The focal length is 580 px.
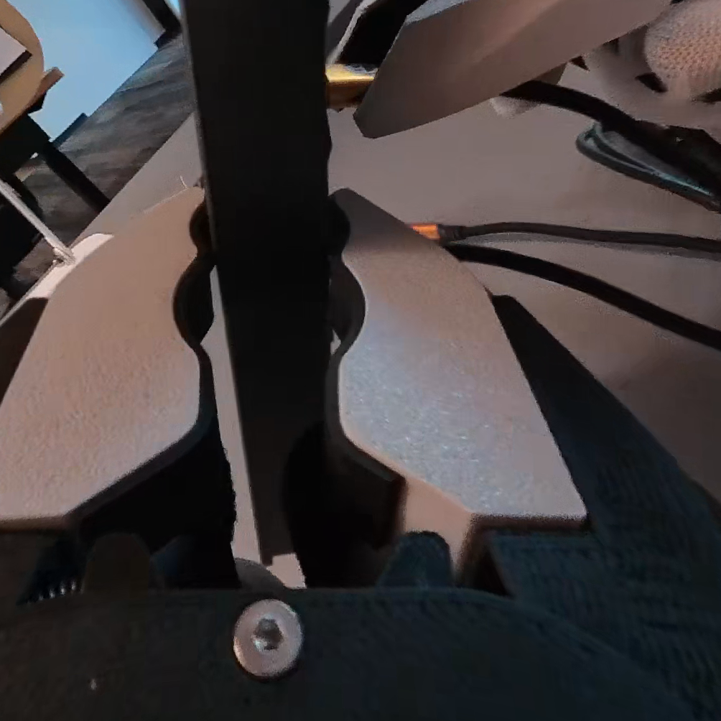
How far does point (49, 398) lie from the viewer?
0.074 meters

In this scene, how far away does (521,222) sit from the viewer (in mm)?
272

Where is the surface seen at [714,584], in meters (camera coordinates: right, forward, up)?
(0.033, 0.068, -0.020)

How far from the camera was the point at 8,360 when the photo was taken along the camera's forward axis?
0.077 meters

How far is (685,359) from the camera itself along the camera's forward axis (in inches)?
8.12

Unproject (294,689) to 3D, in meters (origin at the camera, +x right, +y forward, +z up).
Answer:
(-0.006, 0.053, -0.025)

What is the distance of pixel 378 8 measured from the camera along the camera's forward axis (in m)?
0.113

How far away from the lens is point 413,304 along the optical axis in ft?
0.309

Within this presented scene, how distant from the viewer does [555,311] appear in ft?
0.779

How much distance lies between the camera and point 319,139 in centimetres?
9.0

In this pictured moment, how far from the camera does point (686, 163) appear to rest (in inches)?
6.28
